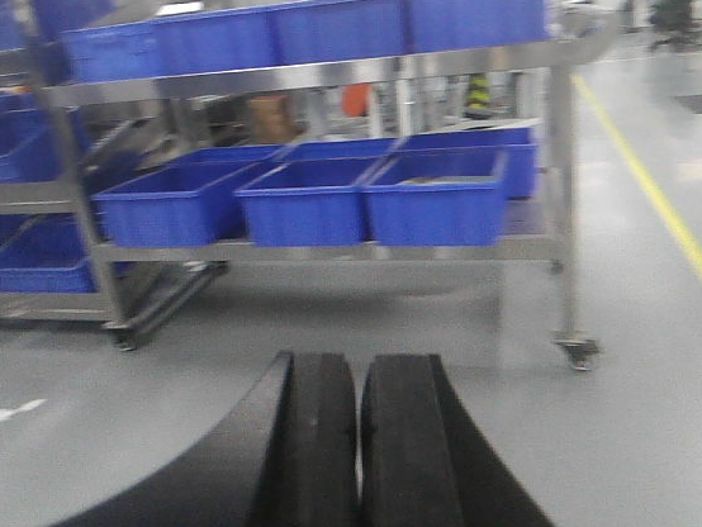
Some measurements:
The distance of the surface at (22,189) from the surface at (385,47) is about 1.3 meters.
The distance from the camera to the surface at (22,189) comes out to 2.0 meters.
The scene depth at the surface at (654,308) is 2.0 meters.
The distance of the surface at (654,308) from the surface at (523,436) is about 0.8 meters.
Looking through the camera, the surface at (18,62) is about 1.8 meters away.
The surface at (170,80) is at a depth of 1.7 meters.
